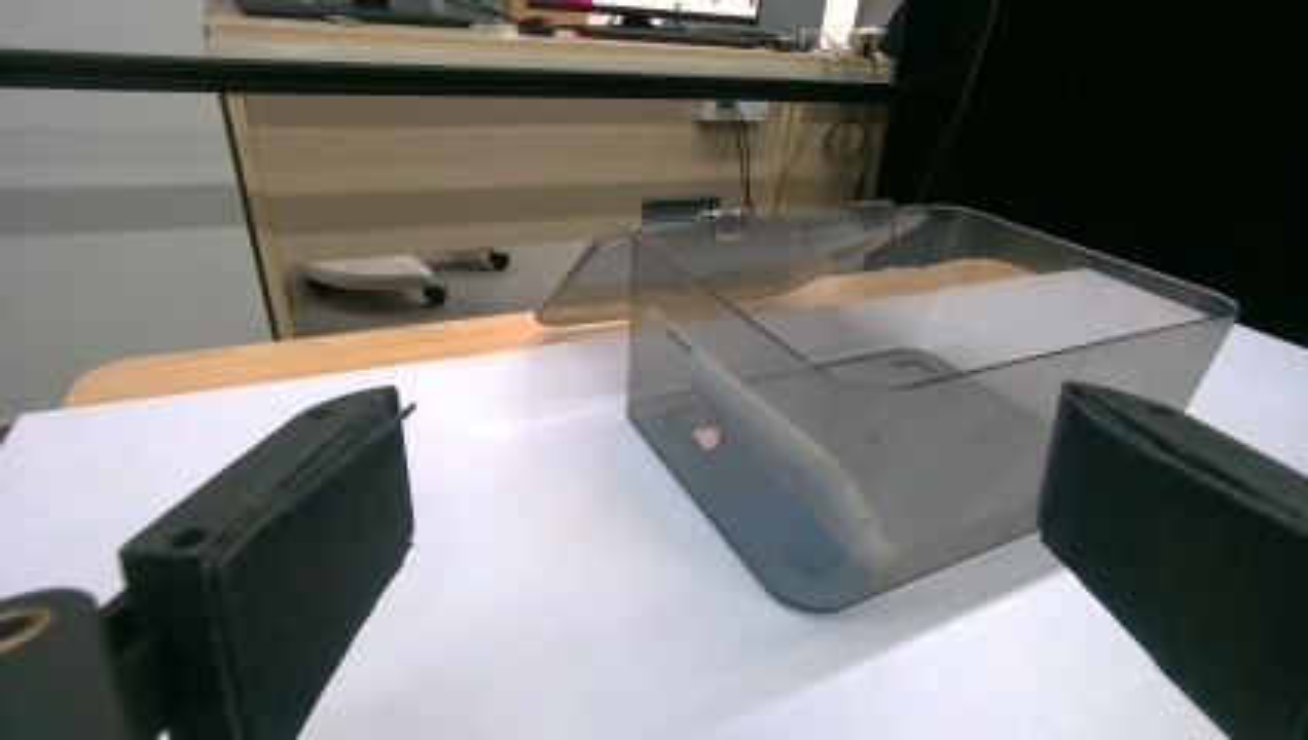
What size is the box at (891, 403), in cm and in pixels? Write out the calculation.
Actual size ~ 25.1 cm
Opposite edges: (635, 424), (1197, 379)
Size in pixels = sqrt((1197 - 635)**2 + (424 - 379)**2) = 564 px
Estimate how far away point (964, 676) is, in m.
0.226
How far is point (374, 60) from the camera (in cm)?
116.5
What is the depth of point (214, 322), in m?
1.268
